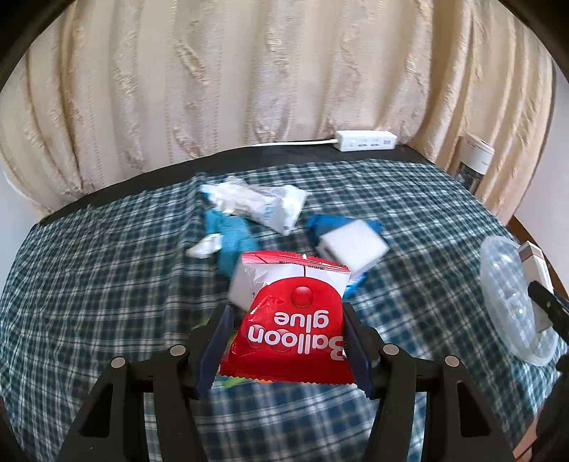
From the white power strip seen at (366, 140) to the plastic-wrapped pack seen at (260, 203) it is 36.9 cm.
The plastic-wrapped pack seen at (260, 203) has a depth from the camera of 25.5 cm.
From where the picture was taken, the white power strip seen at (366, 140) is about 45.8 cm away.
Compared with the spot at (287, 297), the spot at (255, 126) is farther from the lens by 29.7 cm.
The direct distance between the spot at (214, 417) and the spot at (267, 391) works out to 5.0 cm.
